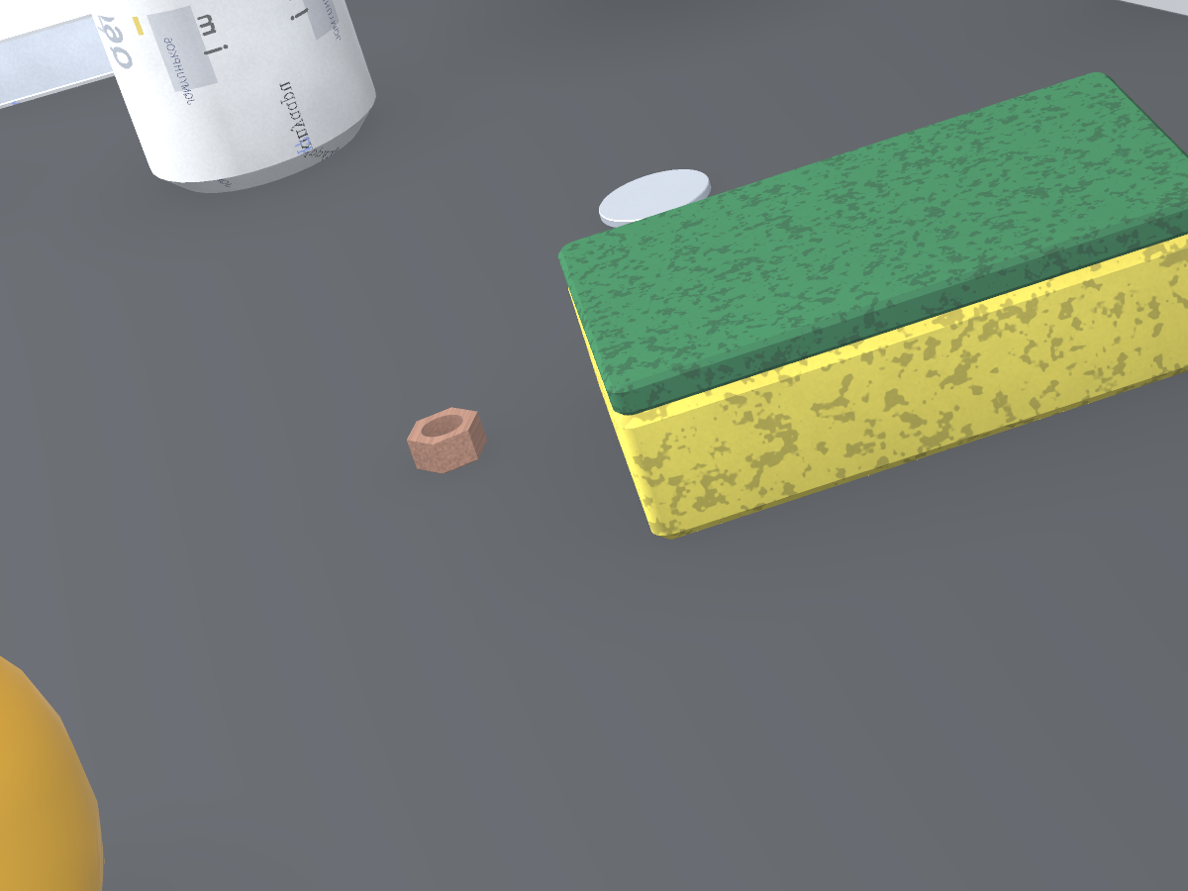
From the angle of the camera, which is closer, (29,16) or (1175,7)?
(1175,7)

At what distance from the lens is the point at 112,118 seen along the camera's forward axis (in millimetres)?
838

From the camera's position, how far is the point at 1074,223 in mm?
517

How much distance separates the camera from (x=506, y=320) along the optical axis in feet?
2.08

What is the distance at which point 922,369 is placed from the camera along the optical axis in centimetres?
51.7

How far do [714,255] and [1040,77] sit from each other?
149 millimetres

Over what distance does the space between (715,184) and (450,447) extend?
12.2cm

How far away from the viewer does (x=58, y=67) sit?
0.87 metres

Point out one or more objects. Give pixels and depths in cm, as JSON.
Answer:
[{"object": "coin", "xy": [653, 196], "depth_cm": 66.6}]

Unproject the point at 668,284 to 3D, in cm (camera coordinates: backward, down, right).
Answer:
(-54.4, -2.9, 1.4)

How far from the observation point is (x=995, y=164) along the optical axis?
55.0 cm

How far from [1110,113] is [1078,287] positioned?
5.5 cm

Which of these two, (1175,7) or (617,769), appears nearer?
(617,769)

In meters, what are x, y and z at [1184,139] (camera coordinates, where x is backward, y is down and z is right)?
(-0.616, -0.063, 0.121)

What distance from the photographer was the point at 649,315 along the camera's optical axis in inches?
21.03

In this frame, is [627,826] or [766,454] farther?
[766,454]

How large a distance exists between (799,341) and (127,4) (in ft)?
0.92

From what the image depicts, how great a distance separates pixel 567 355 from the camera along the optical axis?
60.8 cm
